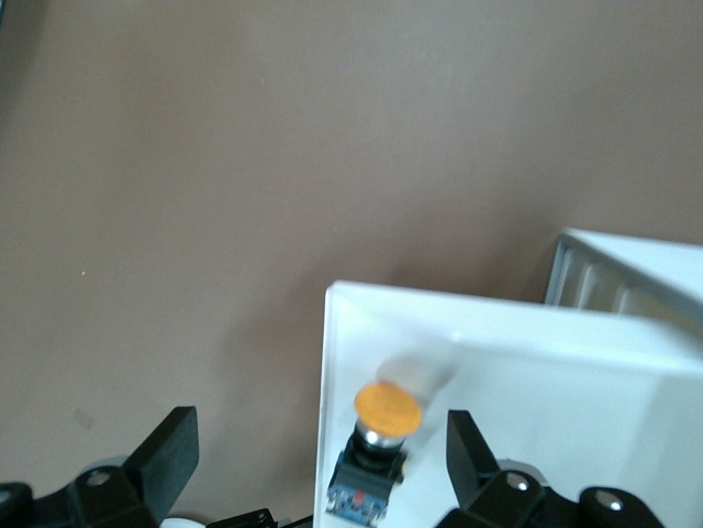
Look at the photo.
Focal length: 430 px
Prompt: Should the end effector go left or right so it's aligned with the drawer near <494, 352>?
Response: Right

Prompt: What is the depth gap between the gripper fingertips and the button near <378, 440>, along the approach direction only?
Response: Around 0.07 m

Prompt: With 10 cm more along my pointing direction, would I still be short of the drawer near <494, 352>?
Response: No

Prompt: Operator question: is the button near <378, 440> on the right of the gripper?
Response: Yes

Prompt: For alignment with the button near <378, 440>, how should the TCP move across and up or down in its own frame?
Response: 0.02 m to the right and 0.05 m down

